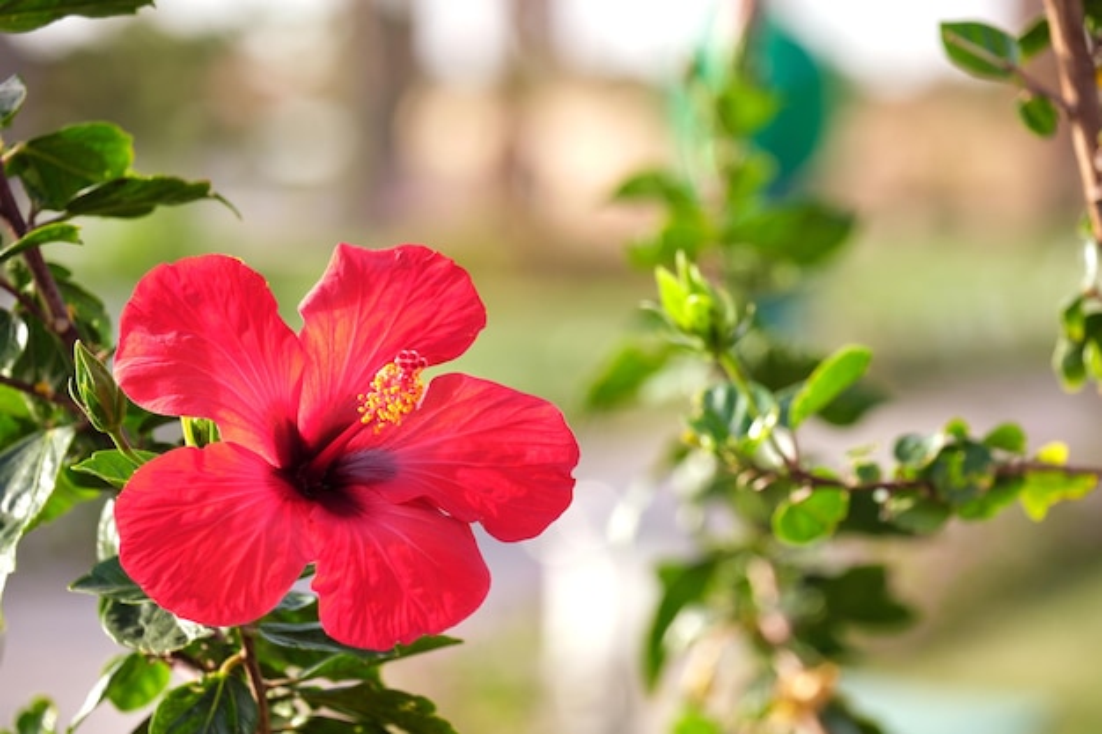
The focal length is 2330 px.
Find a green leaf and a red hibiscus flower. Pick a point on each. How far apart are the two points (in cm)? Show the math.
Green leaf: pixel (138, 196), depth ~ 64.7 cm
Red hibiscus flower: pixel (330, 446), depth ~ 60.2 cm
Difference in the image plane ~ 8.9 cm
Depth difference = 64.7 - 60.2 = 4.5 cm
Total distance = sqrt(difference in the image plane**2 + depth difference**2) = sqrt(8.9**2 + 4.5**2) = 10.0 cm
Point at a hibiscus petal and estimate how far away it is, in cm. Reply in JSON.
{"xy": [479, 456], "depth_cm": 59.2}
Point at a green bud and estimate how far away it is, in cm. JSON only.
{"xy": [97, 391], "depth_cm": 57.2}
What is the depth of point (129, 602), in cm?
59.9
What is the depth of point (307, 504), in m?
0.58
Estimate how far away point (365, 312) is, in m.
0.59
